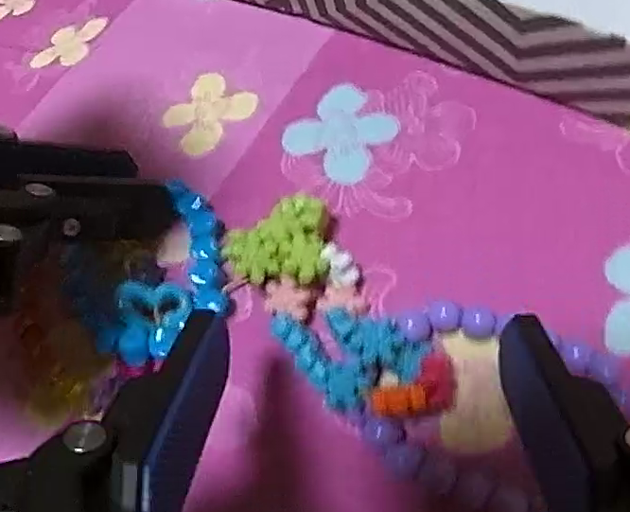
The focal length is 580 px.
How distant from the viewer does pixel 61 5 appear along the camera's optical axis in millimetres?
280

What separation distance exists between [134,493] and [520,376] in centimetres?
7.2

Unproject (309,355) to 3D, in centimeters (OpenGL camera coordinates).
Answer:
(-0.1, -2.5, -14.5)

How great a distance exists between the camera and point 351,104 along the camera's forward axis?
19.8 cm

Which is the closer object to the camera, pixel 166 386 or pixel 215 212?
pixel 166 386

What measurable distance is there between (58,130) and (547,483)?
0.724 feet

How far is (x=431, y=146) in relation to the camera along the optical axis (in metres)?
0.182

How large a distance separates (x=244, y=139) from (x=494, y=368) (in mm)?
114

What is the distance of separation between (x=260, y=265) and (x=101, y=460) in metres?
0.083

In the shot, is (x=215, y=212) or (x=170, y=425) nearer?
(x=170, y=425)

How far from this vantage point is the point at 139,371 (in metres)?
0.162

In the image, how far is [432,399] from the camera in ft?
0.434

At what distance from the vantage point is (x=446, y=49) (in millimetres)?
189

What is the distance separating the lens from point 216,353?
11.7cm

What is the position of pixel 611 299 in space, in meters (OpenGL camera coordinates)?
(0.081, -0.014, -0.144)

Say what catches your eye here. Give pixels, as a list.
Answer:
- purple bead bracelet [480,408]

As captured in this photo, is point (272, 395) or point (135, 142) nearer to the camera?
point (272, 395)

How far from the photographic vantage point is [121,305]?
0.542ft
